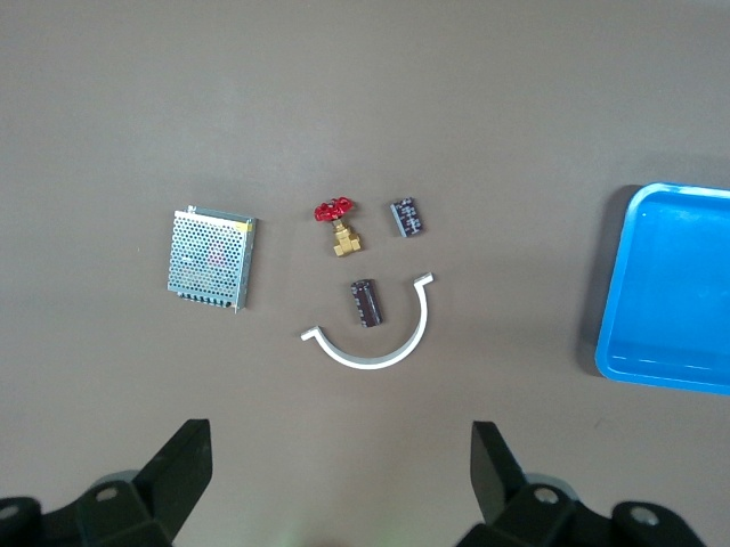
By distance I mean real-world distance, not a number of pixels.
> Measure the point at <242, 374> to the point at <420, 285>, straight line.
about 296 millimetres
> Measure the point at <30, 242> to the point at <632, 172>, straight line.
about 847 millimetres
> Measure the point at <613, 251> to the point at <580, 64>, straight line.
about 246 millimetres
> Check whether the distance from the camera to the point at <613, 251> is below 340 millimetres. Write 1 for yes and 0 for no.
0
